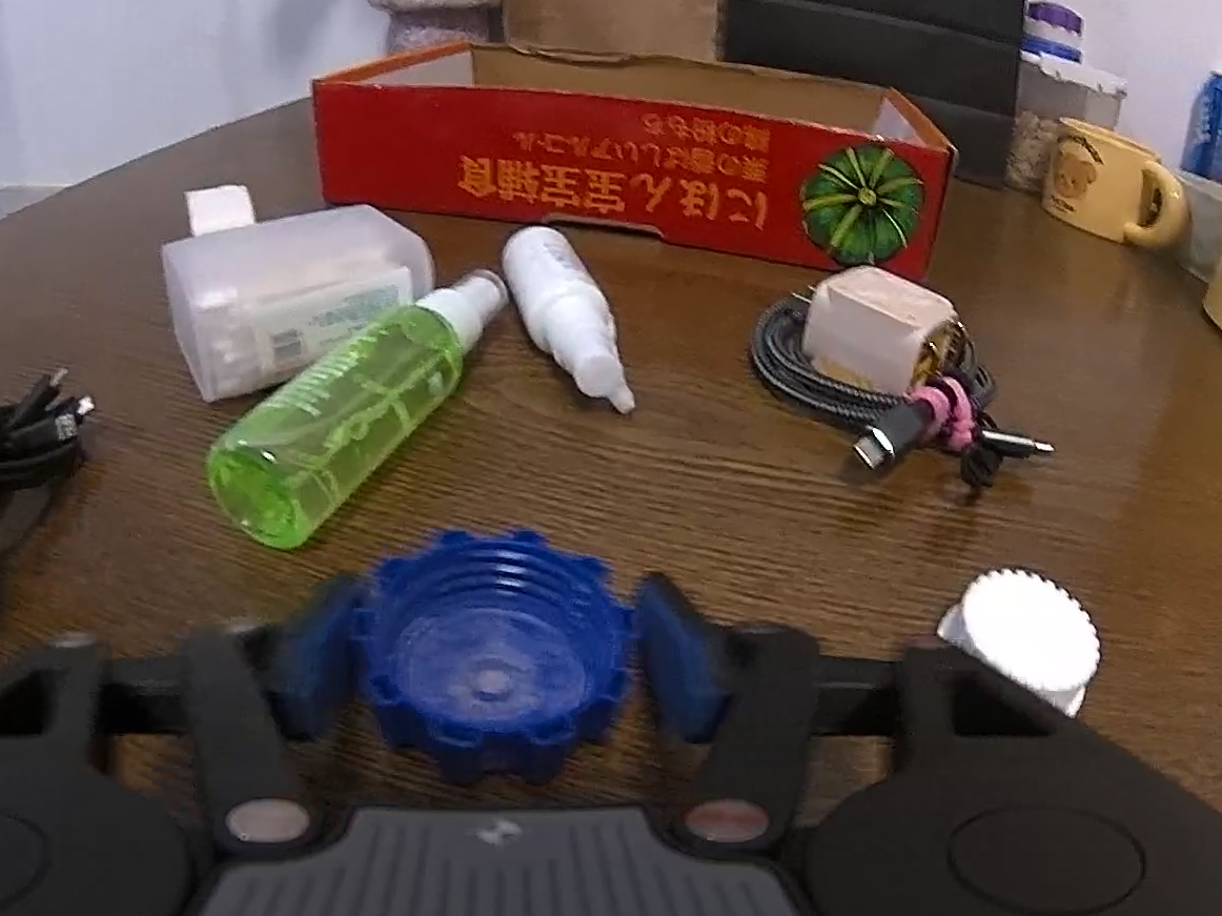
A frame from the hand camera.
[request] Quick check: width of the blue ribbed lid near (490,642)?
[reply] around 1.7 inches
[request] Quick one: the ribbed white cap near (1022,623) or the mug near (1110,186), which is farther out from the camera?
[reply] the mug
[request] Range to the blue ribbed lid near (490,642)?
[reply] around 5.2 inches
